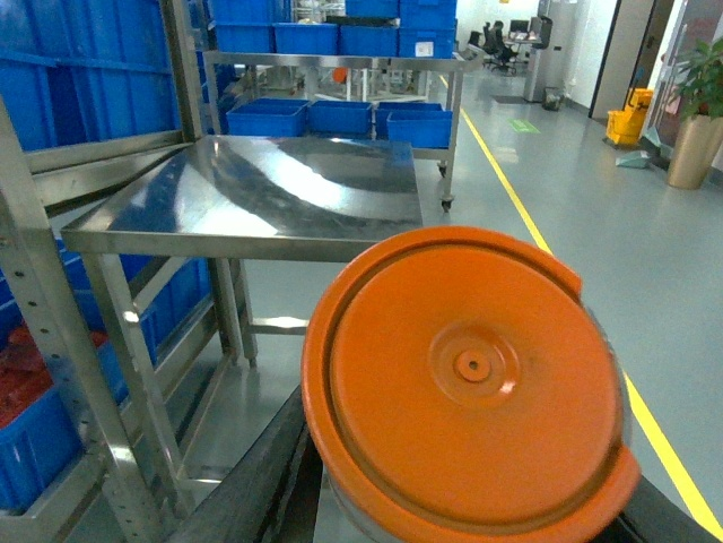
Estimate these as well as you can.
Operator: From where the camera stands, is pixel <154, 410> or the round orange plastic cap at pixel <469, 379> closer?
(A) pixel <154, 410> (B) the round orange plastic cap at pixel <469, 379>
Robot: (B) the round orange plastic cap at pixel <469, 379>
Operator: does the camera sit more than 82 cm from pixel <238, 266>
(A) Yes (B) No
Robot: (A) Yes
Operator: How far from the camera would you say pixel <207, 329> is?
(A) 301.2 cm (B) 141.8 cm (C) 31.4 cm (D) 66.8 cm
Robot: (B) 141.8 cm
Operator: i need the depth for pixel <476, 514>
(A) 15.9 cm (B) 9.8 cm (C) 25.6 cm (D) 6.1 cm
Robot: (D) 6.1 cm
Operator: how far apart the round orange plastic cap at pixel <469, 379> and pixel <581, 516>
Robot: 2.3 cm
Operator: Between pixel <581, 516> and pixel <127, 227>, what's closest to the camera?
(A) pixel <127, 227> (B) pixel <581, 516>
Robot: (B) pixel <581, 516>
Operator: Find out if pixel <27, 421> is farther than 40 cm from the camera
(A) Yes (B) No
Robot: (A) Yes
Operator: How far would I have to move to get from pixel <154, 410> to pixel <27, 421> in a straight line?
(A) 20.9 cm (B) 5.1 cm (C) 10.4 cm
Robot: (A) 20.9 cm
